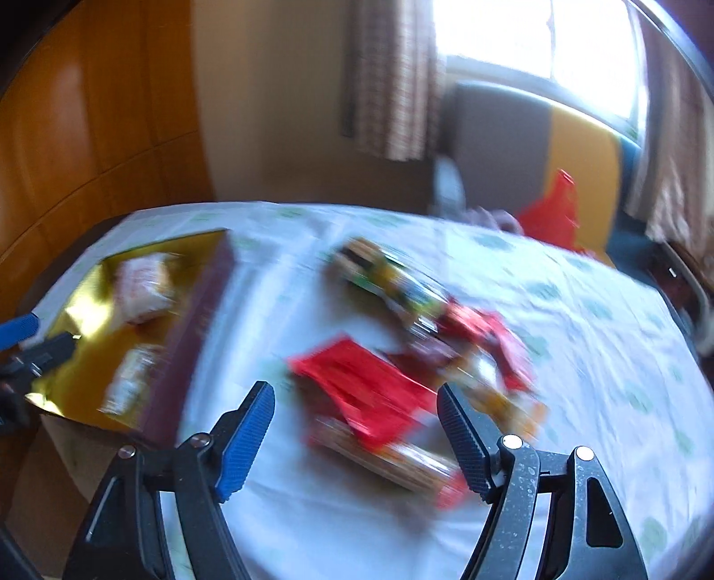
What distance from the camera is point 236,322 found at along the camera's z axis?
0.27 meters

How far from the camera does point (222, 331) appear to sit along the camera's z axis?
25.8 cm

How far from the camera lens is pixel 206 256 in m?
0.34

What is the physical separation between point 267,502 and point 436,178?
2.570 feet

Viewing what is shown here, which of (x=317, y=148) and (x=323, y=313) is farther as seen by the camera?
(x=317, y=148)

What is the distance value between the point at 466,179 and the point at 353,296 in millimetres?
850

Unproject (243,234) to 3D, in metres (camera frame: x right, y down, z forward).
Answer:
(-0.180, -0.125, 0.409)

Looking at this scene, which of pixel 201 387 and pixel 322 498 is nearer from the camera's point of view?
pixel 322 498

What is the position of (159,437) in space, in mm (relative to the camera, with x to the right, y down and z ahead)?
(-140, 90, 145)

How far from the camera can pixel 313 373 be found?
210 mm

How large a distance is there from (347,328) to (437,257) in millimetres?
173

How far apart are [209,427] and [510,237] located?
49.6cm

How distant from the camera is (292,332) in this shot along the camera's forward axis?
263 mm

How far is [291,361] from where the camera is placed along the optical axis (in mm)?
228

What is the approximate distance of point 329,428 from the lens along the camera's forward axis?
170mm

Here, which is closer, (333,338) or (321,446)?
(321,446)

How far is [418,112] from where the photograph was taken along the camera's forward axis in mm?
822

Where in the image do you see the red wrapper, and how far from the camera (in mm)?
(362,384), 193 mm
